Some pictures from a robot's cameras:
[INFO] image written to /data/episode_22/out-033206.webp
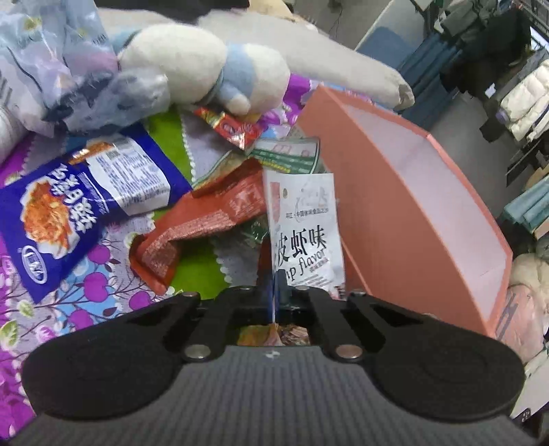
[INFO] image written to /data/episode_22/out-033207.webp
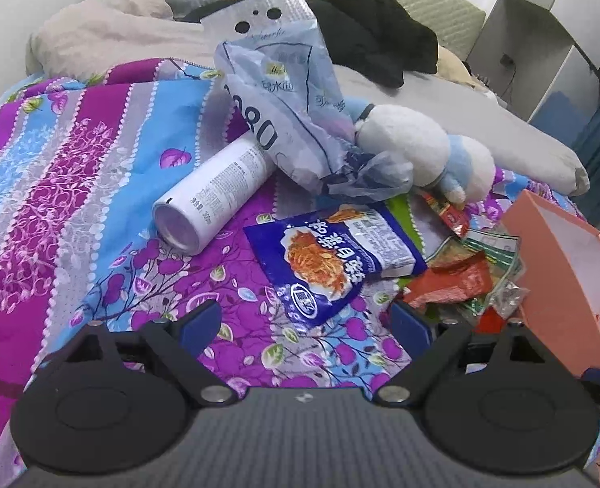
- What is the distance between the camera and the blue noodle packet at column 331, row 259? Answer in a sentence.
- From the lens, the blue noodle packet at column 331, row 259 is about 283mm away.
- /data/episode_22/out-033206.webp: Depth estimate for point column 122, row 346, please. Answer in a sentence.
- Along the camera's viewing axis, point column 122, row 346 is 57mm out.
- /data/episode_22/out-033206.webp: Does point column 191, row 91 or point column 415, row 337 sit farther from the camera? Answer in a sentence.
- As for point column 191, row 91 and point column 415, row 337, the farther away is point column 191, row 91.
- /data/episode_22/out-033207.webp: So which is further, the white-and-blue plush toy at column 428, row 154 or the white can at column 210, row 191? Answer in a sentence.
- Measured from the camera, the farther of the white-and-blue plush toy at column 428, row 154 and the white can at column 210, row 191 is the white-and-blue plush toy.
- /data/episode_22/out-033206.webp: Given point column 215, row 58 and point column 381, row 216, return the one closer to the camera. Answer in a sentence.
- Looking at point column 215, row 58 and point column 381, row 216, what sits nearer the lens is point column 381, row 216.
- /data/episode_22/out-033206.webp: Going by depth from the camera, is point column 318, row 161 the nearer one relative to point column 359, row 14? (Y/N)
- Y.
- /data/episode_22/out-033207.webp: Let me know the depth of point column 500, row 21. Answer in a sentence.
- The camera is separated from point column 500, row 21 by 1300mm.
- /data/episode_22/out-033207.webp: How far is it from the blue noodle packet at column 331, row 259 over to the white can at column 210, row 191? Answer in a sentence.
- The blue noodle packet at column 331, row 259 and the white can at column 210, row 191 sit about 126mm from each other.
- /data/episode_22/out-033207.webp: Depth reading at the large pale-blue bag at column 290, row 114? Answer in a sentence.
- The large pale-blue bag at column 290, row 114 is at a depth of 270mm.
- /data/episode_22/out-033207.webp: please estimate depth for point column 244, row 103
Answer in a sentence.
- In camera coordinates, point column 244, row 103 has a depth of 291mm.
